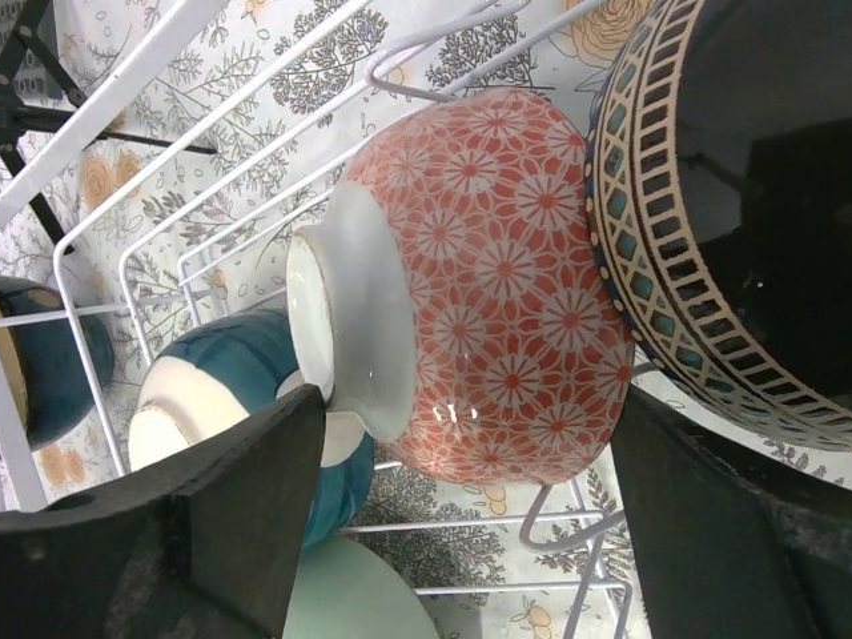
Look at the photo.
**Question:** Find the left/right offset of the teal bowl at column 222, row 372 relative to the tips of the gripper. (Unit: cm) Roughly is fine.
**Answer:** Left 10 cm.

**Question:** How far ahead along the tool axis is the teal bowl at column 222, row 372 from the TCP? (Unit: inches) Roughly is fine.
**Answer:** 2 in.

